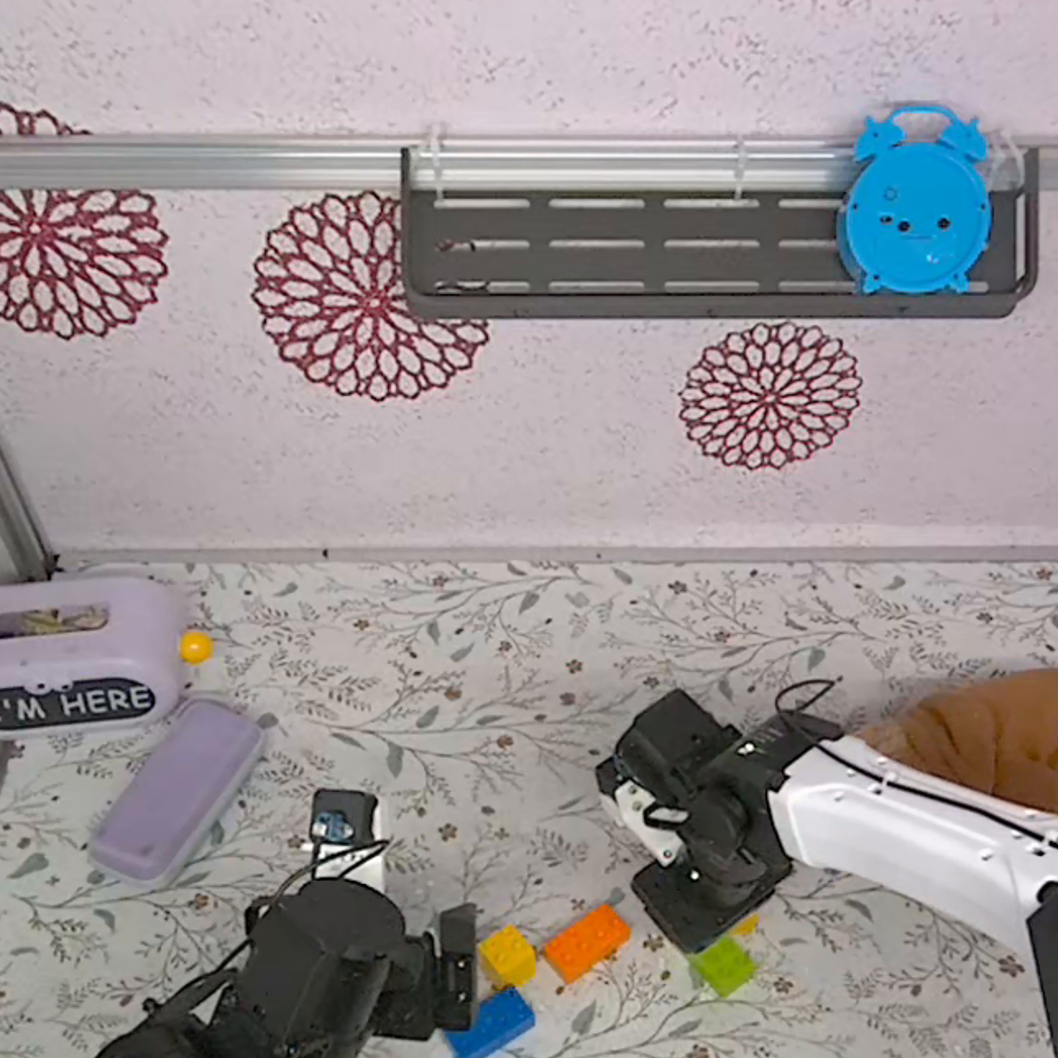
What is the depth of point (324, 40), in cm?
89.1
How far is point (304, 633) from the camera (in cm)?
118.1
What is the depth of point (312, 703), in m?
1.122
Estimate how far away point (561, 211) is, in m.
0.972
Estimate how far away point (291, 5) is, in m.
0.873
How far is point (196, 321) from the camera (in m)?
1.072
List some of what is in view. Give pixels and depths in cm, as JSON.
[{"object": "purple toy radio clock", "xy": [84, 653], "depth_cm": 104.0}, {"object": "purple pencil case", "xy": [163, 812], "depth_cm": 101.1}, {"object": "blue alarm clock toy", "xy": [914, 206], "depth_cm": 90.4}]
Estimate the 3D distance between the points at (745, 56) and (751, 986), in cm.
70.0
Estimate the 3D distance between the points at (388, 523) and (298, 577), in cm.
10.8
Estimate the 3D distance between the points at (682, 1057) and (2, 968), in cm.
53.5
